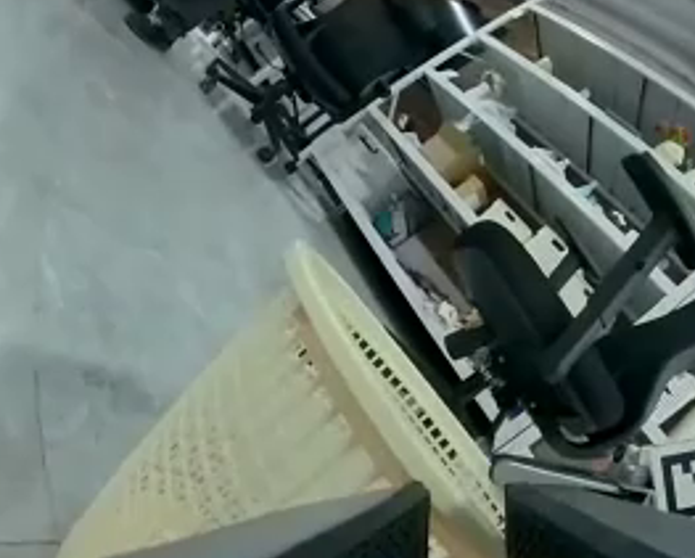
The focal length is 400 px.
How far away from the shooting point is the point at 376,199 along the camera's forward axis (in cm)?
230.7

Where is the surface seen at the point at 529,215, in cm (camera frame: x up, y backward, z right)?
(38.9, -216.8, 106.1)

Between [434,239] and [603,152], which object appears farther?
[434,239]

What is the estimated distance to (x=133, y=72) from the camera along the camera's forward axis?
1033mm

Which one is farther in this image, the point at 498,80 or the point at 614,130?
the point at 498,80

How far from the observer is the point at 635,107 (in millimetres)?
1839

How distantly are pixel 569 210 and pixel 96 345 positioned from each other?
1.83 m

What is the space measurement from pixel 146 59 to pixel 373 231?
1.23 meters

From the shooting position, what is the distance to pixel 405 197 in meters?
2.09

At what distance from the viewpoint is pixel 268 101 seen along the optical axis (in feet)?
6.09

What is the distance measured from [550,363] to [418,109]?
2300 mm

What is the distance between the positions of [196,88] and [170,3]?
0.36m

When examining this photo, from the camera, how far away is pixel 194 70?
1758 millimetres

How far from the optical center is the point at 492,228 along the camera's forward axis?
676mm

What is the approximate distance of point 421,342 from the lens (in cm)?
194.2

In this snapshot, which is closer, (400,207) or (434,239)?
(400,207)

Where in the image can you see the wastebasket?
(257, 416)

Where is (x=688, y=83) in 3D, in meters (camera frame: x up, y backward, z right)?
(1.445, -1.959, 2.290)
